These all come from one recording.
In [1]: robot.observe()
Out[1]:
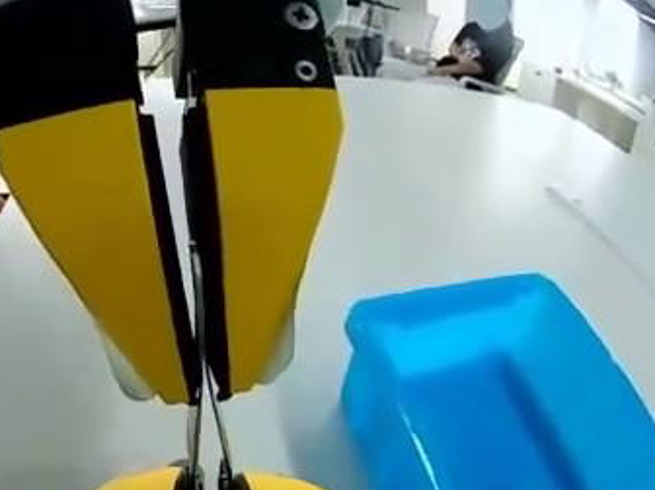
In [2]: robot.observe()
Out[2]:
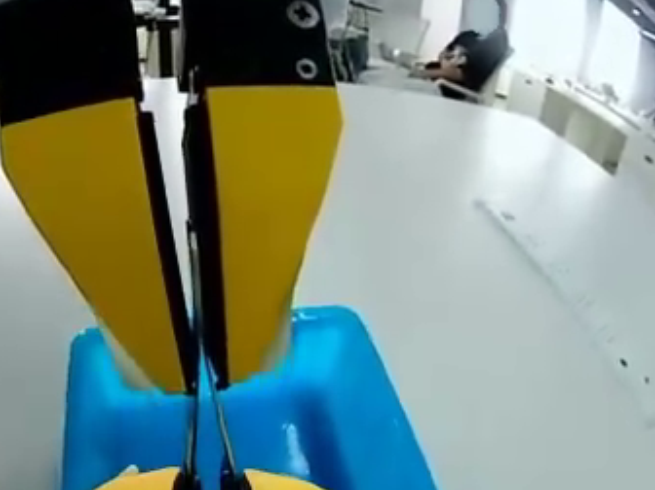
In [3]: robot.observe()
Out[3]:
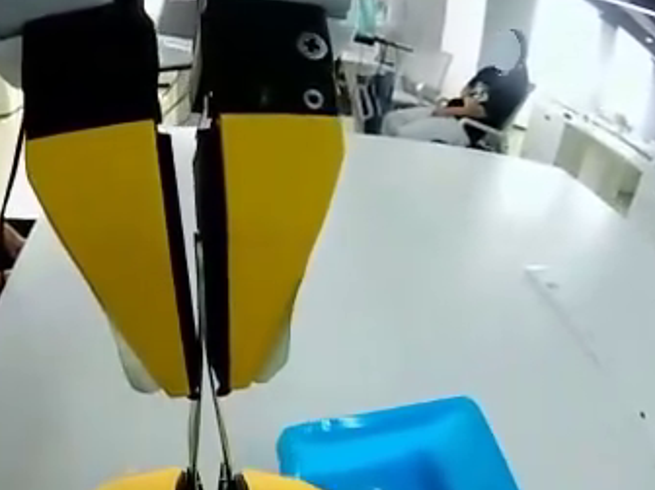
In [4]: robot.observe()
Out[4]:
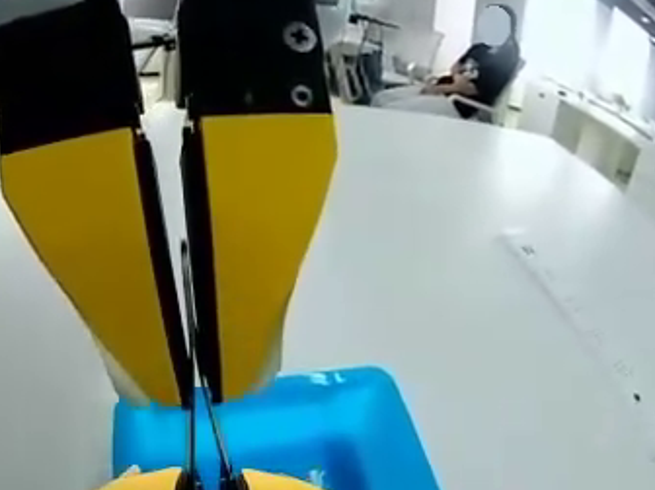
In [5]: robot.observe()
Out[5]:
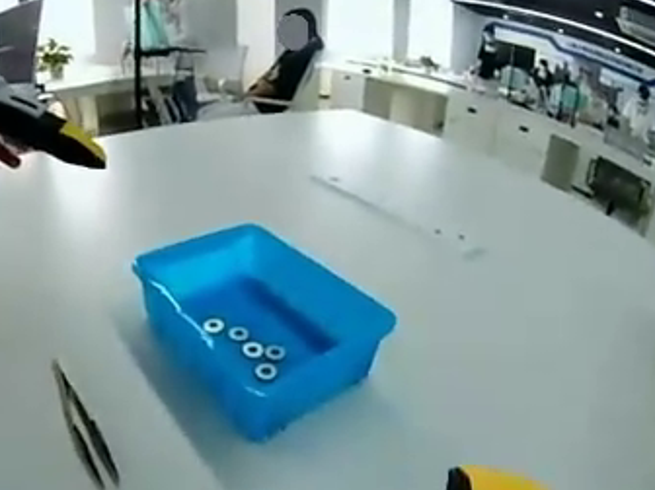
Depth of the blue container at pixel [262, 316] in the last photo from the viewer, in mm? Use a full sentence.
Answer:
Looking through the camera, the blue container at pixel [262, 316] in the last photo is about 330 mm away.
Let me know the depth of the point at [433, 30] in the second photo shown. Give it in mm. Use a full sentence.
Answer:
The depth of the point at [433, 30] in the second photo shown is 3501 mm.
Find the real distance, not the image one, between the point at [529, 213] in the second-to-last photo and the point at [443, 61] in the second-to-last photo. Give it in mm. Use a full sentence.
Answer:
The direct distance between the point at [529, 213] in the second-to-last photo and the point at [443, 61] in the second-to-last photo works out to 3441 mm.
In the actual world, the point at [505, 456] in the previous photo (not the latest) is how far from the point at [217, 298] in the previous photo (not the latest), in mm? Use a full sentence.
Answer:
The straight-line distance between the point at [505, 456] in the previous photo (not the latest) and the point at [217, 298] in the previous photo (not the latest) is 229 mm.
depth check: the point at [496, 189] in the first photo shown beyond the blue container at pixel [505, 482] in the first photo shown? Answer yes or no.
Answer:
Yes.
